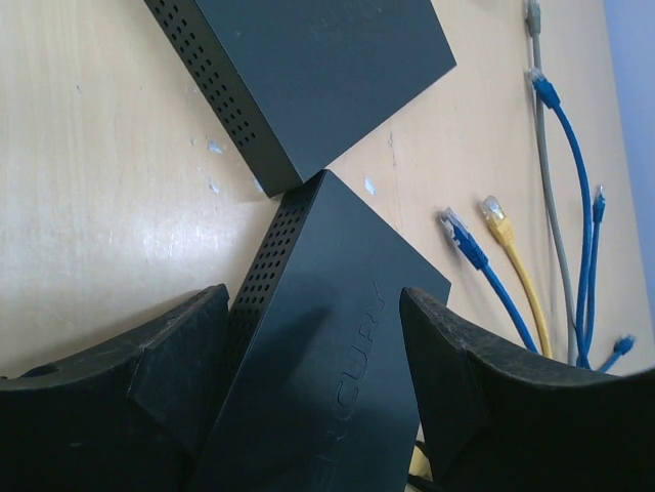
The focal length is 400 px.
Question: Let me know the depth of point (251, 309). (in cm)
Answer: Looks like 14.0 cm.

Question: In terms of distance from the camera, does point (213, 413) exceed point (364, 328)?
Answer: No.

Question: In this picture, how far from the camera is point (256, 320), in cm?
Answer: Point (256, 320) sits about 13.3 cm away.

